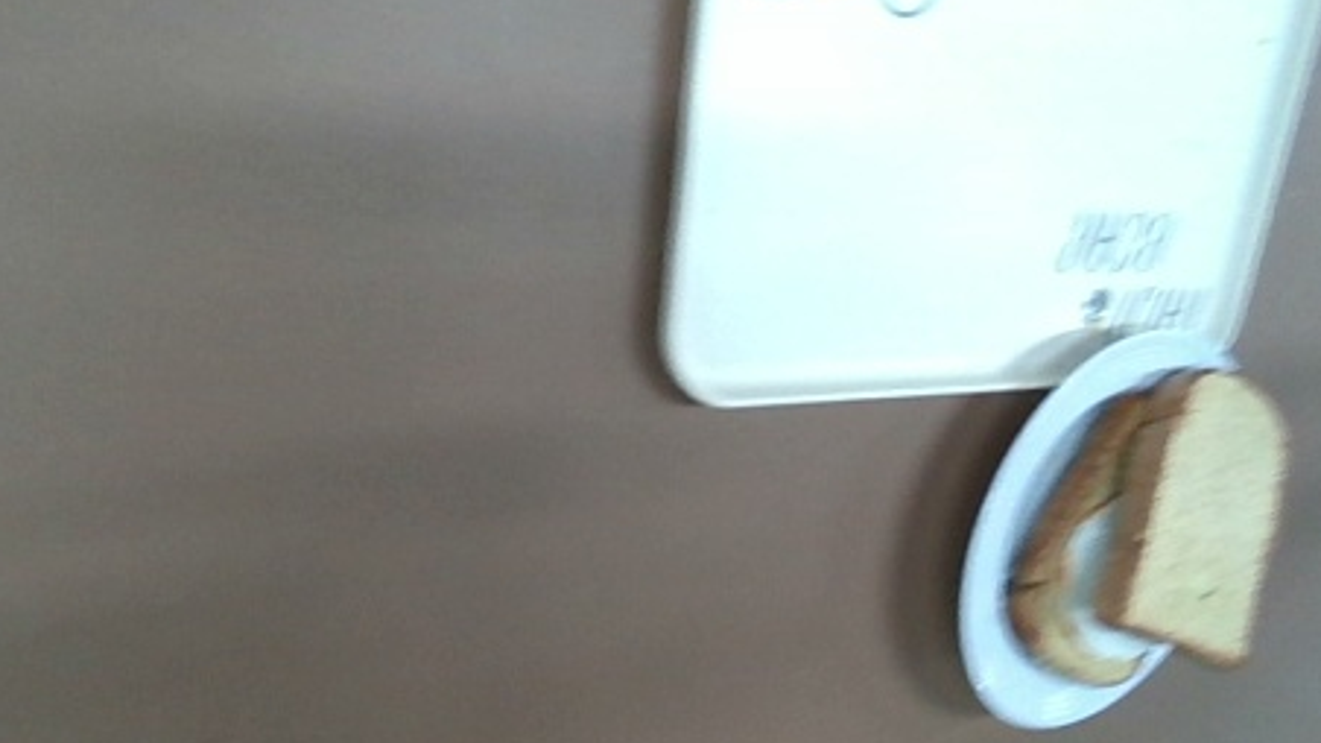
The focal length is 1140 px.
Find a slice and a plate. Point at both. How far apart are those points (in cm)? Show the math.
Slice: pixel (1208, 460), depth ≈ 56.6 cm
Plate: pixel (1018, 688), depth ≈ 60.0 cm
Difference in the image plane ≈ 14.5 cm
Depth difference = 60.0 - 56.6 = 3.4 cm
Straight-line distance = √(difference in the image plane² + depth difference²) = √(14.5² + 3.4²) = 14.9 cm
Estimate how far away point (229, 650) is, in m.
0.40
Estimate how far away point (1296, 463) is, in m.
0.73
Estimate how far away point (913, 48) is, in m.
0.46
